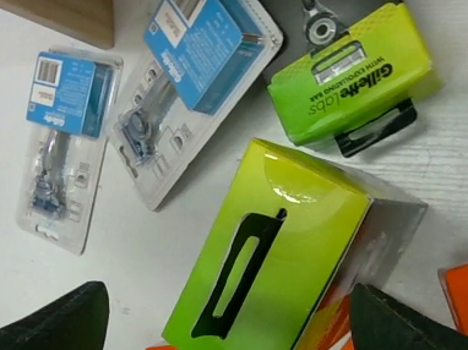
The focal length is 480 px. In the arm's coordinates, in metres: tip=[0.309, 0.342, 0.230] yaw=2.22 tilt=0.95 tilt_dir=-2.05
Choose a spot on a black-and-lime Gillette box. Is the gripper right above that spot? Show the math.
Black-and-lime Gillette box: at (352, 67)
Where the gripper would land: (275, 271)
Gap right in the picture ~ -0.010 m (measured in the arm's xy plane; from this camera angle, the point appears right of the landing spot)
Gap up in the picture ~ 0.111 m
Picture right, in the arm's axes = (cos(yaw), sin(yaw)) = (cos(2.22), sin(2.22)) = (-0.605, 0.797)
Picture up, in the arm's axes = (-sin(yaw), cos(yaw)) = (-0.797, -0.605)
Move = gap right * picture right + gap up * picture up = -0.010 * (-0.605, 0.797) + 0.111 * (-0.797, -0.605) = (-0.082, -0.075) m
Target = tip + move = (0.309, 0.342) + (-0.082, -0.075) = (0.227, 0.267) m
Distance to move = sqrt((-0.082)**2 + (-0.075)**2) = 0.111 m
Lined up (within 0.02 m)? 0.111 >= 0.02, so no
